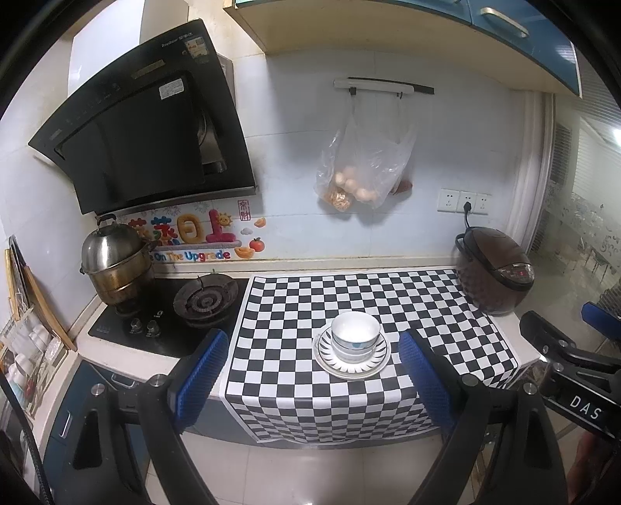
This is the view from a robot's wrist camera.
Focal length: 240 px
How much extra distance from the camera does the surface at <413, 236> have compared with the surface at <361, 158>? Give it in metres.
The additional distance from the camera to the surface at <413, 236>, beyond the surface at <361, 158>, is 0.201 meters.
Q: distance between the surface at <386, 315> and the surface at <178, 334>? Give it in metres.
The segment joining the surface at <386, 315> and the surface at <178, 334> has a length of 0.665 meters.
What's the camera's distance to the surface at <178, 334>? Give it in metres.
From the viewpoint of this photo, the surface at <178, 334> is 0.650 meters away.
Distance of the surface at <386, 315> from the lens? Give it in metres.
In camera coordinates, the surface at <386, 315> has a depth of 0.704 meters.
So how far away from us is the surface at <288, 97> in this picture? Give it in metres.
Relative to the camera, the surface at <288, 97> sits at a depth of 0.596 meters.
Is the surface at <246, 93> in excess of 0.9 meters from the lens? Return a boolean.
False
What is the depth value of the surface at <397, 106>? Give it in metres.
From the viewpoint of this photo, the surface at <397, 106> is 0.583 meters away.
